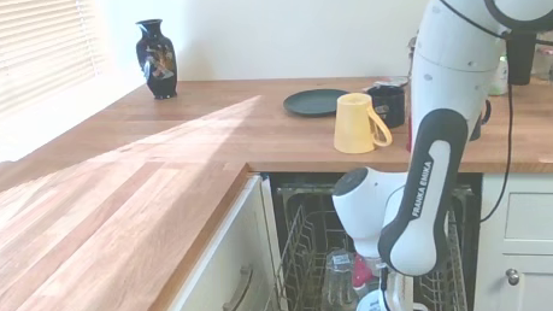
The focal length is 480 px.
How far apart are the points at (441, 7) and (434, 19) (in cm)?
1.8
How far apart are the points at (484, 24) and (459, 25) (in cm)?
2.9
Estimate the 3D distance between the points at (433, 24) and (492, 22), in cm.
7.1
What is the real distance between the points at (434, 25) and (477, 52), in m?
0.063
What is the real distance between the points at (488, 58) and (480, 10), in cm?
6.2
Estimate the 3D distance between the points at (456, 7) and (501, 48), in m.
0.081
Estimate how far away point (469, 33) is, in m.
0.573
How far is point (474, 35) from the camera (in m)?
0.574
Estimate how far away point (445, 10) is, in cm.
58.2
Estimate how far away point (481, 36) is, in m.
0.574
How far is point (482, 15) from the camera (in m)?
0.564
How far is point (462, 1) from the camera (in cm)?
56.7
